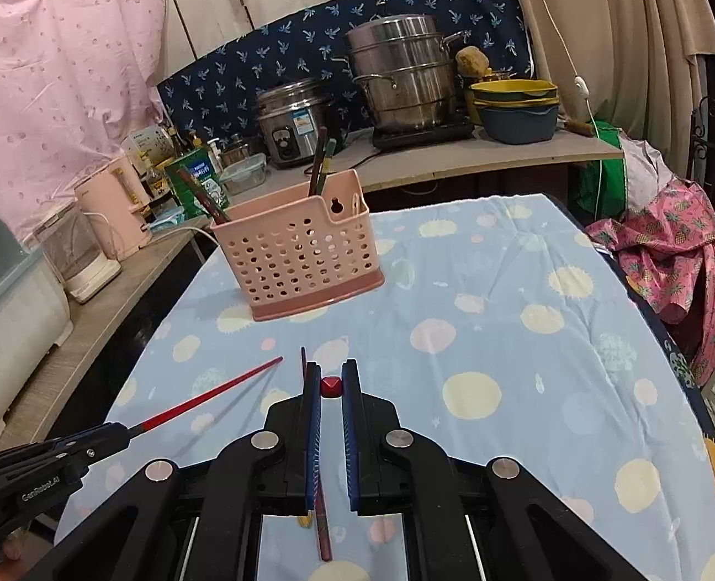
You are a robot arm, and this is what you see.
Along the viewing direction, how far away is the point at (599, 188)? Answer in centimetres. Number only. 74.2
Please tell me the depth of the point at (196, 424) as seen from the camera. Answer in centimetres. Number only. 32.6
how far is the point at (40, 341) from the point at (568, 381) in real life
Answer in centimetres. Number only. 77.1
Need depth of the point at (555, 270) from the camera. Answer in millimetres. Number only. 384
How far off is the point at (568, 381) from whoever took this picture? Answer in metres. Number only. 0.262
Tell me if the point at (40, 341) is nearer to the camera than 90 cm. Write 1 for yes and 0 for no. 1
